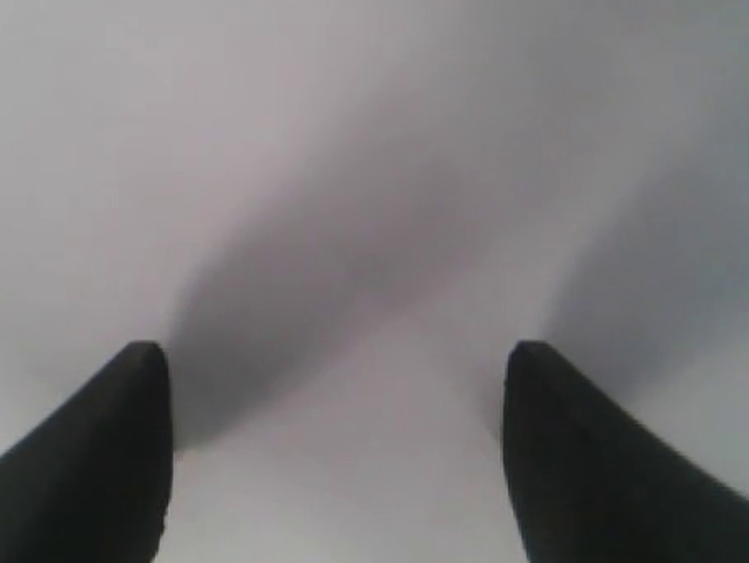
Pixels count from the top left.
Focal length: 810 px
Q1. How far apart are the jaw tips and the white paper sheet at pixel <353, 109> in cm? Answer in JSON.
A1. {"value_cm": 4.3}

